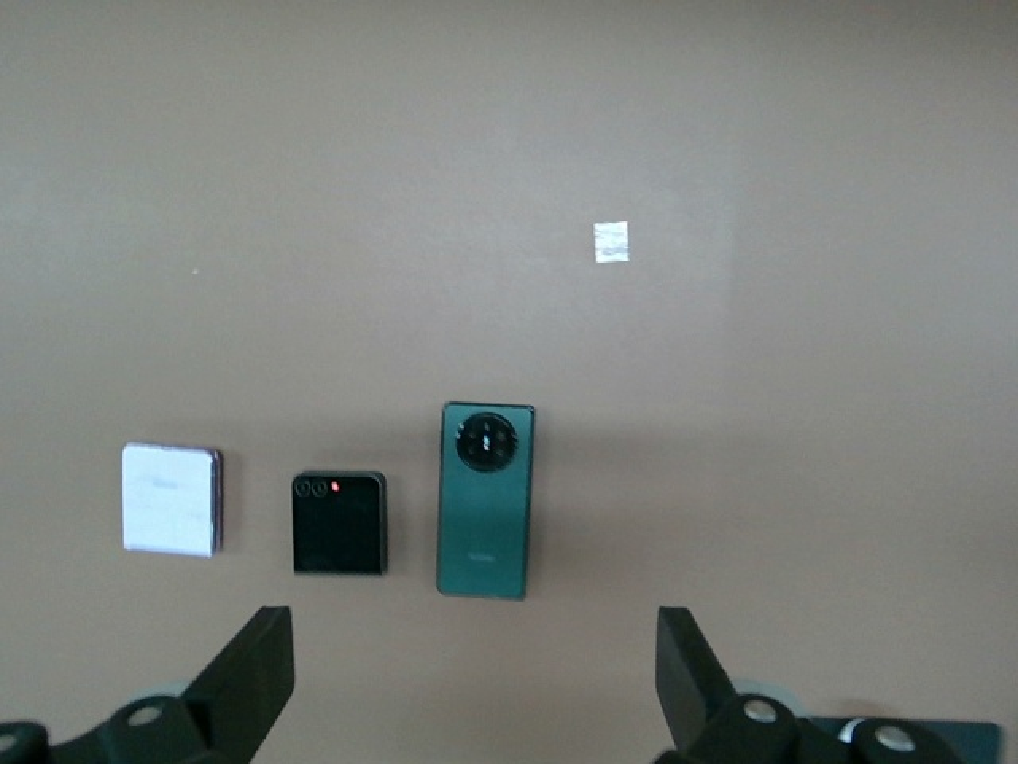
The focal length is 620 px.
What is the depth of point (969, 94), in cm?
44.7
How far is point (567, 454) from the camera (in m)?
0.49
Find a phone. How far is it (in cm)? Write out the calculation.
Location: (485, 436)
Opposite edges: (480, 596), (488, 405)
Span in the image = sqrt((488 - 480)^2 + (596 - 405)^2) = 191 px
Physical span ≈ 15.5 cm
Distance = focal length * physical span / span in the image = 620 * 15.5 / 191 = 50.3 cm
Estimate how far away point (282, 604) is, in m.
0.51
